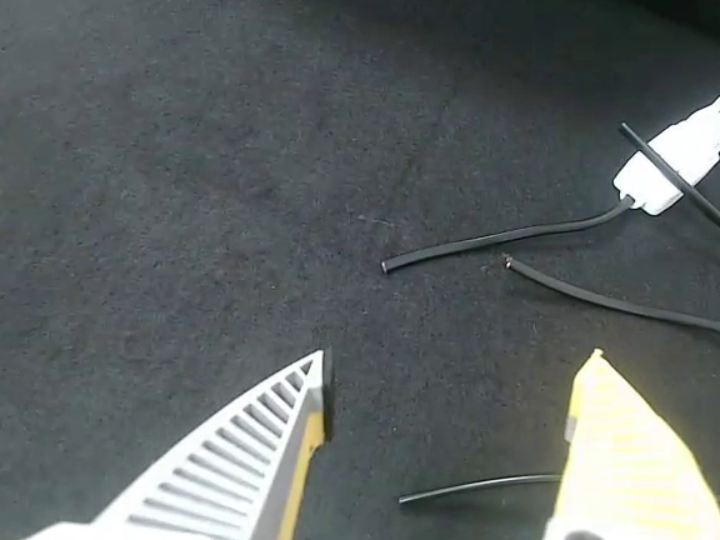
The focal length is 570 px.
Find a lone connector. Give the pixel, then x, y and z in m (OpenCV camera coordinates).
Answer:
(695, 145), at (0.160, -0.059, 0.272)

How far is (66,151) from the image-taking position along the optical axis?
249 mm

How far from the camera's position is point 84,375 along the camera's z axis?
7.98 inches

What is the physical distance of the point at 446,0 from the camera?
13.55 inches

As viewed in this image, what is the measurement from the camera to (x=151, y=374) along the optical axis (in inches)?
8.11

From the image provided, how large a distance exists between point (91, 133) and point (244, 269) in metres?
0.10

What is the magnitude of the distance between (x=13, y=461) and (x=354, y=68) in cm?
23.4

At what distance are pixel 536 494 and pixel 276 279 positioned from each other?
0.13 m

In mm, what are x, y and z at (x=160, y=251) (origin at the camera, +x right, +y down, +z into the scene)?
(-81, -7, 231)

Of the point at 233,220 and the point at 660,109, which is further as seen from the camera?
the point at 660,109

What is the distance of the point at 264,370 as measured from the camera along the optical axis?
0.21 meters

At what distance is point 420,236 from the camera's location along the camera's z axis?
25.4 cm

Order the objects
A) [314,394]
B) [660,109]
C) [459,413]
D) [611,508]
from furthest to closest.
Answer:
[660,109] > [459,413] > [314,394] > [611,508]

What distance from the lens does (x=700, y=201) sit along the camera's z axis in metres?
0.28

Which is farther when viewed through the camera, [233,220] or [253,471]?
[233,220]

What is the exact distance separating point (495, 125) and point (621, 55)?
111mm

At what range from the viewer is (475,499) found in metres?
0.20

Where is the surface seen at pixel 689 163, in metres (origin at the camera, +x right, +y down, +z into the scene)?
(0.157, -0.051, 0.272)
